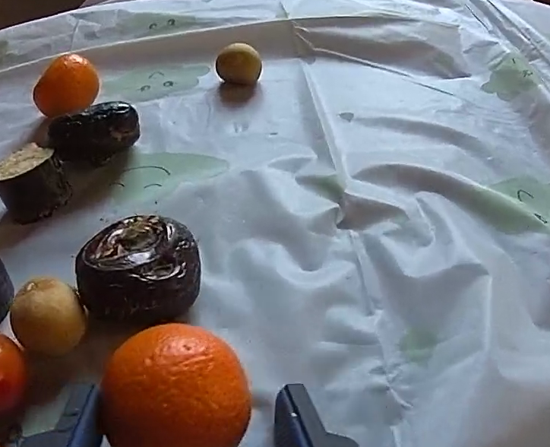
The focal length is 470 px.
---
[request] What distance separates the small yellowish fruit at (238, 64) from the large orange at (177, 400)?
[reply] 20.6 centimetres
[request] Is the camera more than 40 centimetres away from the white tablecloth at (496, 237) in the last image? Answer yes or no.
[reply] no
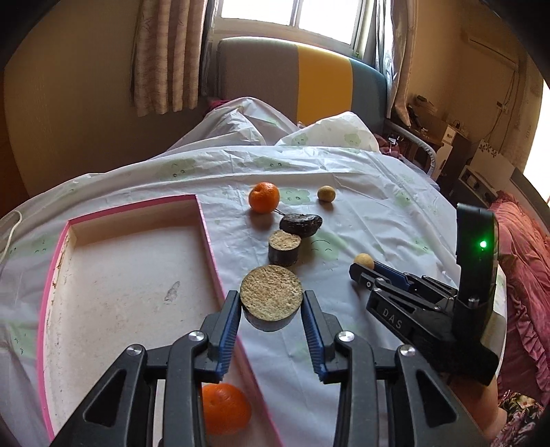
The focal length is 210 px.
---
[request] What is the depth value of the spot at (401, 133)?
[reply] 111.0 centimetres
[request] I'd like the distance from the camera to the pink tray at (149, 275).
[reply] 18.6 centimetres
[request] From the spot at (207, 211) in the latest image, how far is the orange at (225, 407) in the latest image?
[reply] 22.6 centimetres
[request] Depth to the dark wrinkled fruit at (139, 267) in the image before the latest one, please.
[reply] 13.8 centimetres
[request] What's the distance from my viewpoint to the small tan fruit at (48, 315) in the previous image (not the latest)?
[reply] 12.7 centimetres
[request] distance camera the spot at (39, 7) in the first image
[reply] 101.9 centimetres
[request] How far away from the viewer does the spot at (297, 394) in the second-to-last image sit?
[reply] 10.9 centimetres
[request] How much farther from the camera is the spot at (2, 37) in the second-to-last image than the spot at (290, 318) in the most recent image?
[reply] 22.3 centimetres
